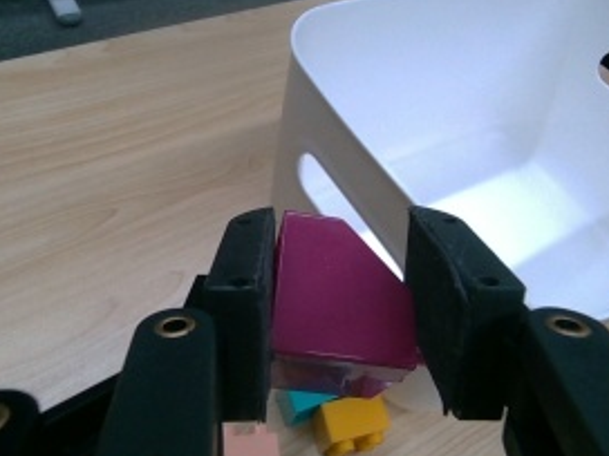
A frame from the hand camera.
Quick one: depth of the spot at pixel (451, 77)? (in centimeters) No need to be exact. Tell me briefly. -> 34cm.
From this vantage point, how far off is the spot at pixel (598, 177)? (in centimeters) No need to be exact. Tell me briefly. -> About 37cm.
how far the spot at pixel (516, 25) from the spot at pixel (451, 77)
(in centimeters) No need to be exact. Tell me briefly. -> Approximately 5cm.
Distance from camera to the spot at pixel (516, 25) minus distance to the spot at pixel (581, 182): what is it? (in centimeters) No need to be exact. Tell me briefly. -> Estimated -5cm.
